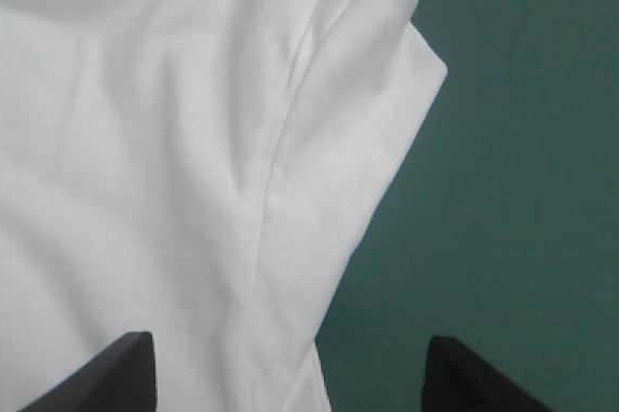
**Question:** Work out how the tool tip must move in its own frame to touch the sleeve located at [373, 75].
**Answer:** 3.8 cm right / 5.5 cm up / 14.4 cm forward

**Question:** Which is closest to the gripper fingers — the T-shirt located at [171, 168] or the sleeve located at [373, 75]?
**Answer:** T-shirt

